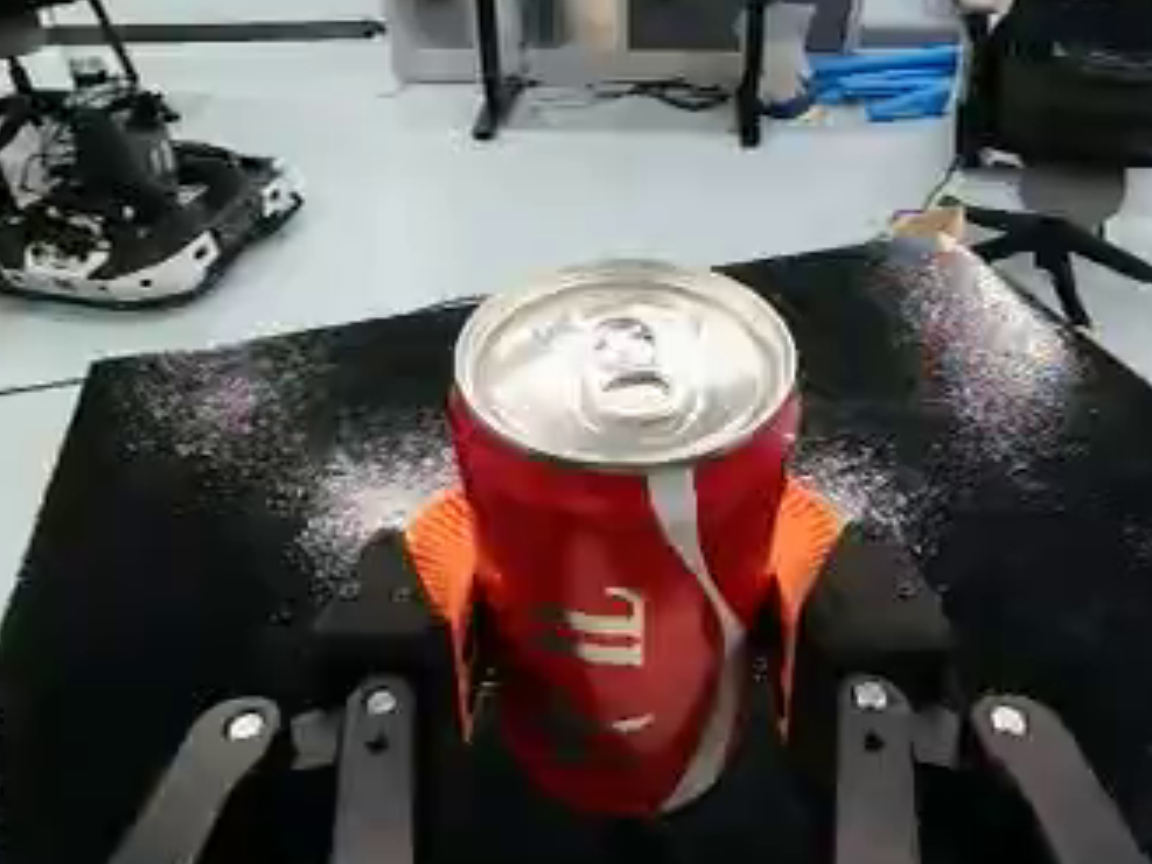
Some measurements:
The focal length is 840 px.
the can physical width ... 4.8 centimeters
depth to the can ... 12.9 centimeters
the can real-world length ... 11.0 centimeters
